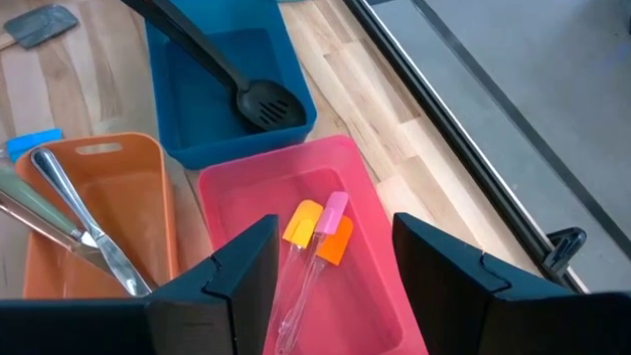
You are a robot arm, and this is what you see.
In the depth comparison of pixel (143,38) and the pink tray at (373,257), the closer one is the pink tray at (373,257).
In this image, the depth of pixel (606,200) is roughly 1517 mm.
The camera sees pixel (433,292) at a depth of 82 mm.
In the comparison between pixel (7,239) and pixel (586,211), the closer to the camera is pixel (7,239).
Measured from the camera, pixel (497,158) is 1532 mm away.
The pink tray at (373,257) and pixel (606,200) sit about 1693 mm from each other.
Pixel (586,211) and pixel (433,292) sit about 1841 mm from each other.
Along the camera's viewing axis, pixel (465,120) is 1604 mm out.
